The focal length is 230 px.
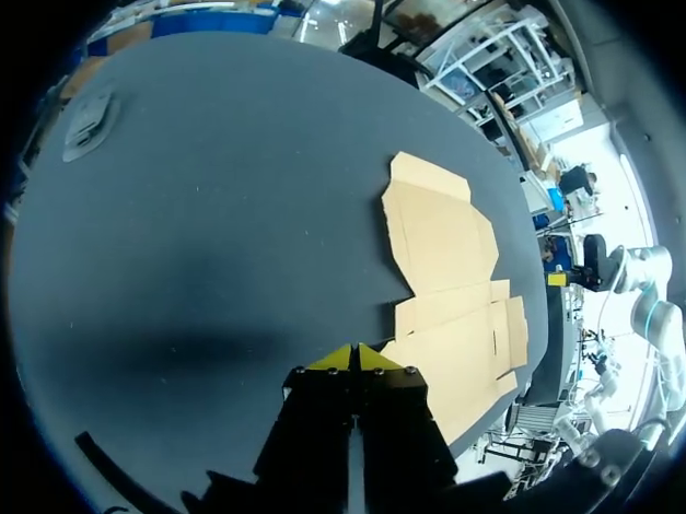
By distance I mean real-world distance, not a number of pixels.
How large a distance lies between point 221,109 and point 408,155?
0.234m

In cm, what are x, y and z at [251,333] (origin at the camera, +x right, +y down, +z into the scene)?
(-6.9, 5.6, 15.4)

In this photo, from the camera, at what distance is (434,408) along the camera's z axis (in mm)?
218

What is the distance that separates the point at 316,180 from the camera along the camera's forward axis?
0.212 metres

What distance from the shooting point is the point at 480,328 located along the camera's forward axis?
291mm

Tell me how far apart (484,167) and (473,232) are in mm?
241

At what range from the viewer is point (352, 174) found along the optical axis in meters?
0.235

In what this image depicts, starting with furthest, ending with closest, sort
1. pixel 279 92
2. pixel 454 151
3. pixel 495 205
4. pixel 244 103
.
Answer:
pixel 495 205, pixel 454 151, pixel 279 92, pixel 244 103

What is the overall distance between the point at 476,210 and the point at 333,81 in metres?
0.320

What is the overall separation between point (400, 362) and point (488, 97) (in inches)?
72.20

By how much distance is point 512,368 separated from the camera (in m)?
0.317

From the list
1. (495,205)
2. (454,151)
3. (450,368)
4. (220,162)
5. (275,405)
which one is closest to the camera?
(275,405)

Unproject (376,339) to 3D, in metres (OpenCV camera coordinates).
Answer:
(0.031, 0.077, 0.203)

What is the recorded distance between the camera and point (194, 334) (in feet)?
0.438

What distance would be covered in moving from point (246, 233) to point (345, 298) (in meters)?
0.099

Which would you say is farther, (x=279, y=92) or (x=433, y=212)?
(x=433, y=212)

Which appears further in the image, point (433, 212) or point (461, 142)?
point (461, 142)

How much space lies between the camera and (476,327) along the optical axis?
28.5 cm

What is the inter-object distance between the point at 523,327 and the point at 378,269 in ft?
1.079

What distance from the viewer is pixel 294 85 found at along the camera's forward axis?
0.754 feet

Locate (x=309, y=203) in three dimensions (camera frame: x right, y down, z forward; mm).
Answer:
(-31, -48, 203)

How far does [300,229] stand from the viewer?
19.3 cm

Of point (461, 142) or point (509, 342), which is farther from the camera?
point (461, 142)
